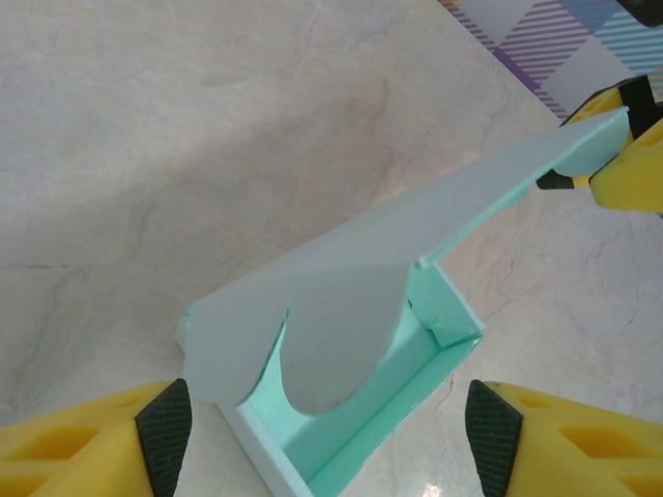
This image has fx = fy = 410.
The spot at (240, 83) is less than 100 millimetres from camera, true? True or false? False
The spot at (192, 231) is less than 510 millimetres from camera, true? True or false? True
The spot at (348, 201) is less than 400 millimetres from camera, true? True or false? True
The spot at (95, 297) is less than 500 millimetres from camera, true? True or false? True
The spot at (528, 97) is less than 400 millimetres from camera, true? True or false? False
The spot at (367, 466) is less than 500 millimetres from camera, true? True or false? True
